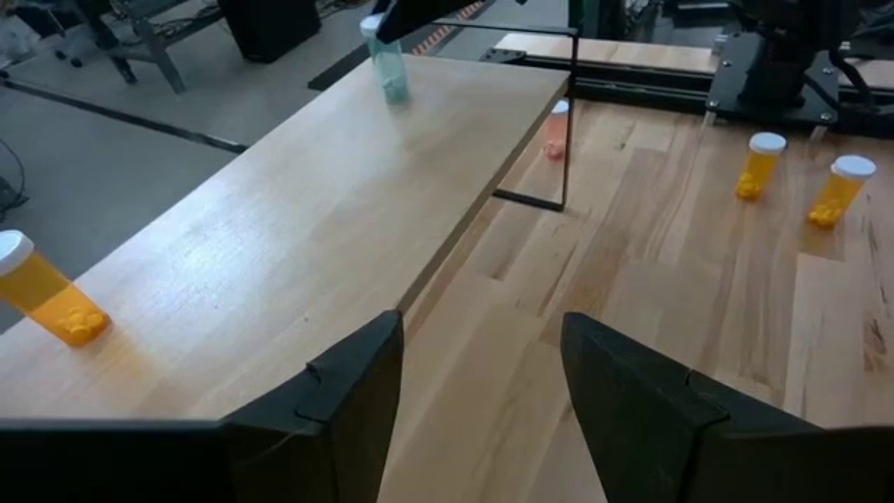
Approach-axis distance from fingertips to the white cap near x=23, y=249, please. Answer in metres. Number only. 0.110
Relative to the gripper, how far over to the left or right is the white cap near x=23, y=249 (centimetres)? left 22.0
